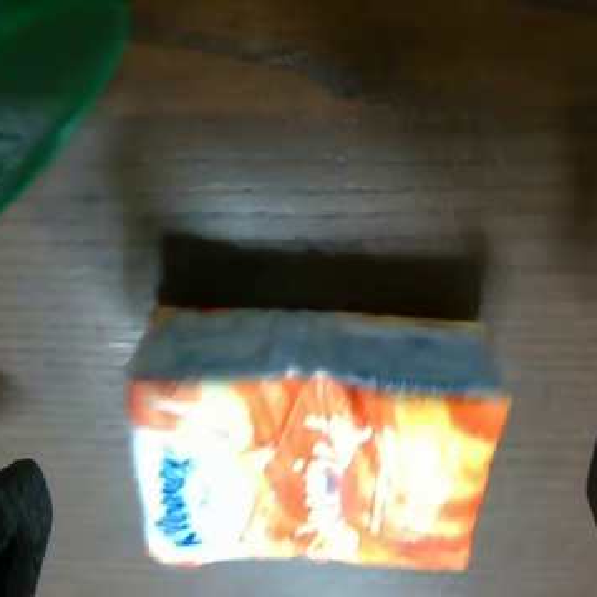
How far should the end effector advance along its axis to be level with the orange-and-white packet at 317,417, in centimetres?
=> 0.8 cm
